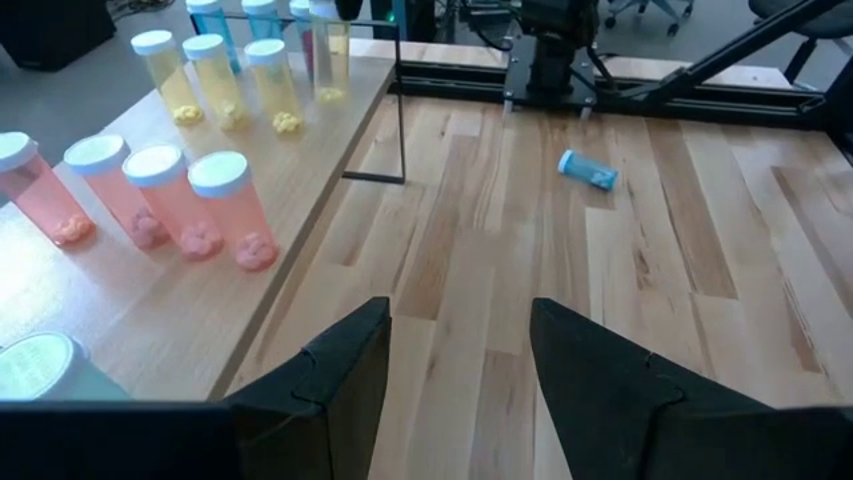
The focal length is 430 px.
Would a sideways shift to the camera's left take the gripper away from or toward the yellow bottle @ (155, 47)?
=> toward
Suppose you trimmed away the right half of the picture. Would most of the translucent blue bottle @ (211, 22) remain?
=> yes
